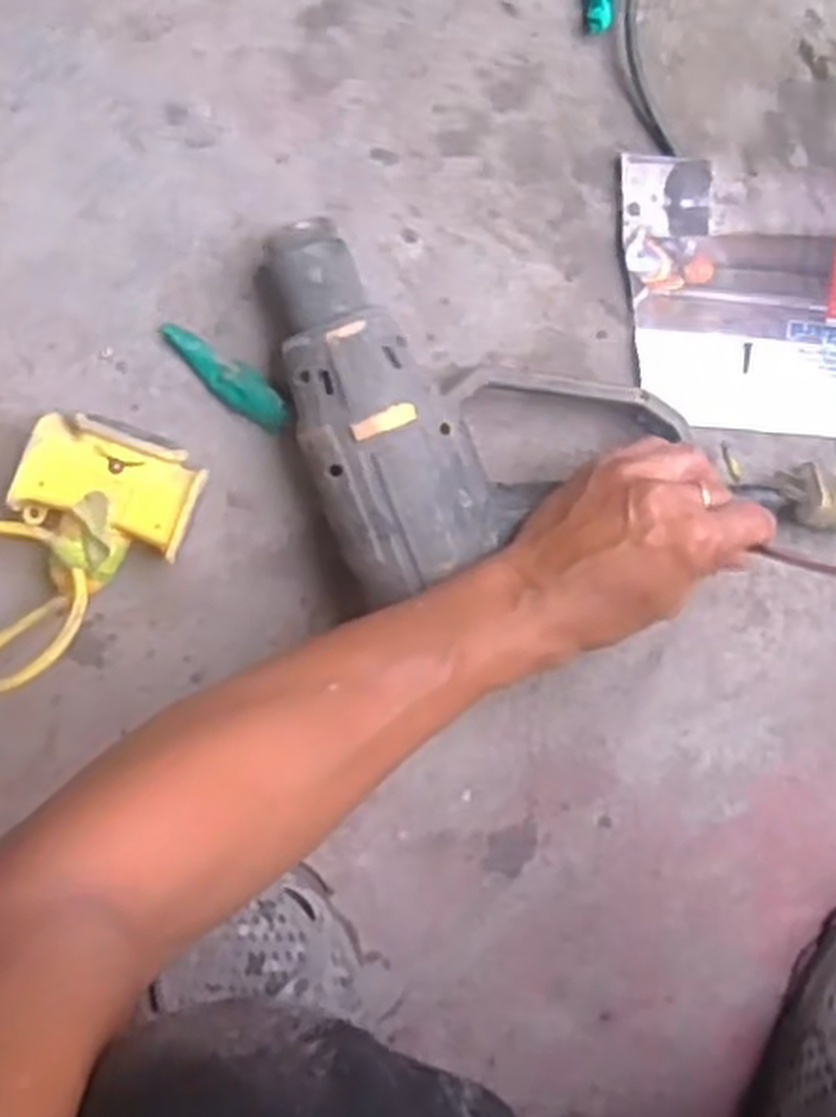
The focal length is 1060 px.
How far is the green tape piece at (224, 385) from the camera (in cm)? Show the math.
Edge pixels: (161, 339), (289, 414)
Physical span ≈ 7.6 cm
Apparent span = √((289 − 161)² + (414 − 339)²) = 148 px
Distance from the camera = focal length × physical span ÷ apparent span = 1060 × 7.6 ÷ 148 = 54.4 cm
